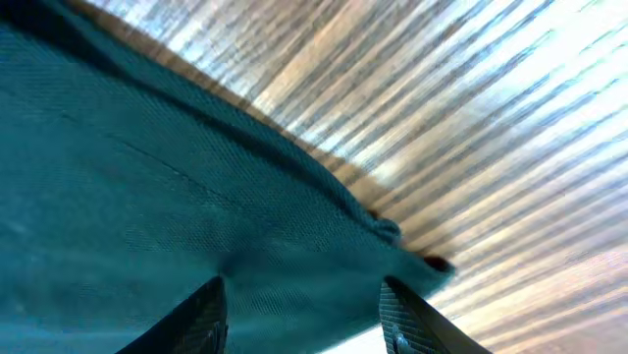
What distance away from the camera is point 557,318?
0.117 metres

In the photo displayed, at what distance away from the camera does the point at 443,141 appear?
7.4cm

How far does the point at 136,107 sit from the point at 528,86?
8.3 centimetres

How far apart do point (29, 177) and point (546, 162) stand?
0.425 ft

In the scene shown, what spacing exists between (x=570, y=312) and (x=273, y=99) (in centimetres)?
13.1

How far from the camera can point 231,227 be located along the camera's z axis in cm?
8.7

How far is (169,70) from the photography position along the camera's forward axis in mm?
64

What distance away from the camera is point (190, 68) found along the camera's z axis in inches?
2.52

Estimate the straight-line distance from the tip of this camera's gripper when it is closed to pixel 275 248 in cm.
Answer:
1.8

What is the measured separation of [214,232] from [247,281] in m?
0.022

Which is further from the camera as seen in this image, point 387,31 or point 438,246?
point 438,246

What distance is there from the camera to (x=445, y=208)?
0.086 m

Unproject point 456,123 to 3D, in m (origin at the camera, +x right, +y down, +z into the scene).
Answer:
(0.033, -0.012, 0.071)

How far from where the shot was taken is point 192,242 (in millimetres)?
91

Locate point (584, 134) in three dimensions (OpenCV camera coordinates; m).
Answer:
(0.063, -0.010, 0.073)

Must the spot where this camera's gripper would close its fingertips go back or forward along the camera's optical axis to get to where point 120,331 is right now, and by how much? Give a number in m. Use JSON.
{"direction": "forward", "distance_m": 0.025}

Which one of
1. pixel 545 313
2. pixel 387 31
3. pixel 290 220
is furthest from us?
pixel 545 313

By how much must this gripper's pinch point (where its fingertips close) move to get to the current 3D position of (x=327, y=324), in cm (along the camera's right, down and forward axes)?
(0.6, 1.9, 2.0)

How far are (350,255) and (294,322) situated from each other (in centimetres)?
4.2

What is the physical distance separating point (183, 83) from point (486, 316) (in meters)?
0.125

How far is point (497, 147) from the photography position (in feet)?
0.245

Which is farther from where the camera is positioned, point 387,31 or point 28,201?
point 28,201

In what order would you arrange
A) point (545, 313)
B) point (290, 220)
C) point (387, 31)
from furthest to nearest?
point (545, 313), point (290, 220), point (387, 31)

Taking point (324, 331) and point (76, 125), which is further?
point (324, 331)

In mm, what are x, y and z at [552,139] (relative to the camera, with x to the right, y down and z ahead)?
(56, -9, 74)

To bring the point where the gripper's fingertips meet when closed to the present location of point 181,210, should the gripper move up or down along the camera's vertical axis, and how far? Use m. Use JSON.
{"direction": "up", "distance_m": 0.026}

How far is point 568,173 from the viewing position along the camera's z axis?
0.260 ft
